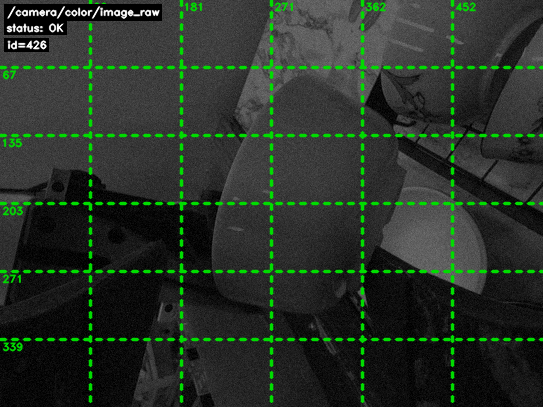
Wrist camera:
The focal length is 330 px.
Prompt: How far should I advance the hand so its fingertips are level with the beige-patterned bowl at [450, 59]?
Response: 4.6 inches

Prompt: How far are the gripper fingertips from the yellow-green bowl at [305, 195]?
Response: 1.9 inches

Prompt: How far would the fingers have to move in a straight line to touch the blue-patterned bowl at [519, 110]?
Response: 5.9 inches

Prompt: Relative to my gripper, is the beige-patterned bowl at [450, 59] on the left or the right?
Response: right

